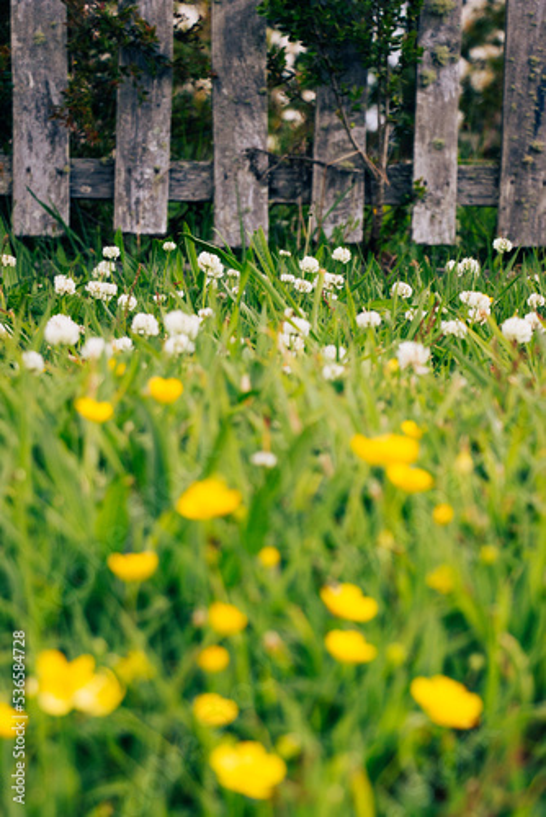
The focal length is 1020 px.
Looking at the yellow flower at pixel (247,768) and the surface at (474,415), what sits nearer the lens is the yellow flower at pixel (247,768).
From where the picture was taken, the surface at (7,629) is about 37 centimetres away.
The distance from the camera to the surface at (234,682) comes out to 36 centimetres.
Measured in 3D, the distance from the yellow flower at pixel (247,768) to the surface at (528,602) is 12 centimetres.
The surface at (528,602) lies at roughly 37 centimetres from the camera.
